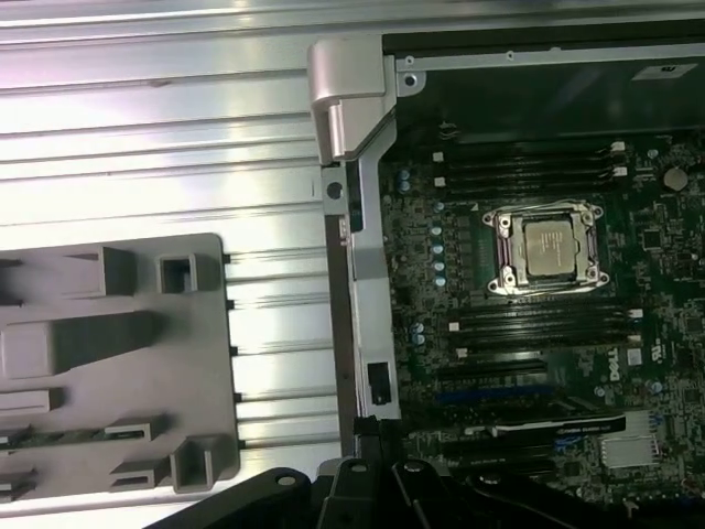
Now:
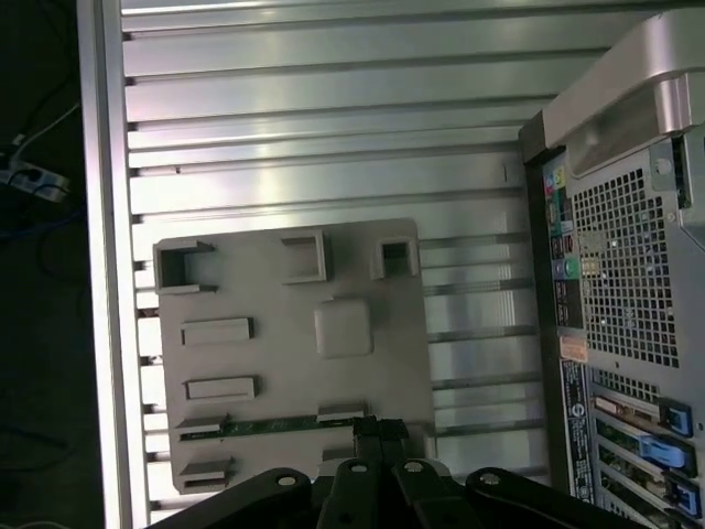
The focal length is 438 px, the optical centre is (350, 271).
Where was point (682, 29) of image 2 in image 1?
[340, 54]
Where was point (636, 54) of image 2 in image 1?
[312, 78]
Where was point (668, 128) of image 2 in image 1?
[336, 152]
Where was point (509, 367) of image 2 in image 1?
[313, 381]
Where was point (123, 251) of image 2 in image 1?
out of view
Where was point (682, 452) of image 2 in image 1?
hidden
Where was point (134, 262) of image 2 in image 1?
out of view
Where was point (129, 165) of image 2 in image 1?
out of view
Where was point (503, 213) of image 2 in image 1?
[312, 227]
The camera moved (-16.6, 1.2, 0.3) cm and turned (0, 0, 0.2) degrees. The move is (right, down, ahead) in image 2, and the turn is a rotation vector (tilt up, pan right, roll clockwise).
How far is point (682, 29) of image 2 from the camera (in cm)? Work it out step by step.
Same point in image 1: (340, 54)
Lens distortion: small
Corrected for the turn = (340, 54) rotated by (0, 0, -0.2) degrees = (339, 54)
Parallax in x = 339 - 682 = -343 px
Pixels from centre = 339 - 350 = -11 px
Depth = (focal length * move right - pixels from centre * move ahead) / parallax = (438 * (-16.6) - (-11) * 0.3) / (-343) = (-7270.8 - (-3.3)) / (-343) = -7267.5 / (-343) = 21.2 cm
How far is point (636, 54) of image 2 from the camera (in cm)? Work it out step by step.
Same point in image 1: (312, 78)
Lens distortion: small
Corrected for the turn = (312, 78) rotated by (0, 0, -0.2) degrees = (311, 78)
Parallax in x = 311 - 636 = -325 px
Pixels from centre = 311 - 350 = -39 px
Depth = (focal length * move right - pixels from centre * move ahead) / parallax = (438 * (-16.6) - (-39) * 0.3) / (-325) = (-7270.8 - (-11.7)) / (-325) = -7259.1 / (-325) = 22.3 cm
